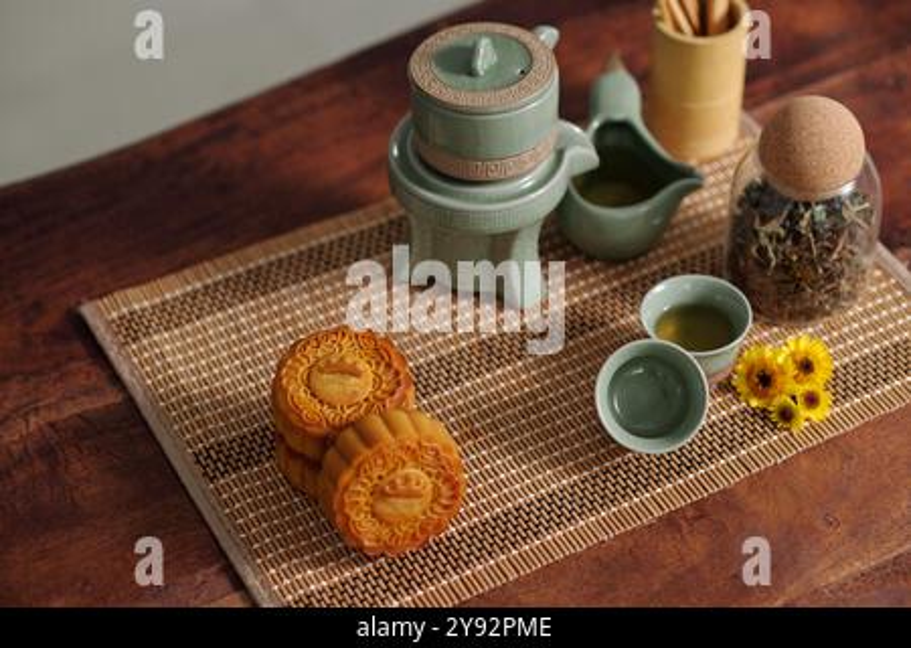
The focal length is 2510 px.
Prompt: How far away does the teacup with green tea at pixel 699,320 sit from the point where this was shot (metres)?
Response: About 1.35 metres.

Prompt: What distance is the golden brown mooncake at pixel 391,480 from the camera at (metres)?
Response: About 1.23 metres.

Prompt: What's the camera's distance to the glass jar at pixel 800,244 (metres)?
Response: About 1.32 metres.

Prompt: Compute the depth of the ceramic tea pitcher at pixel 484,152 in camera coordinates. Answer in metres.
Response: About 1.29 metres.

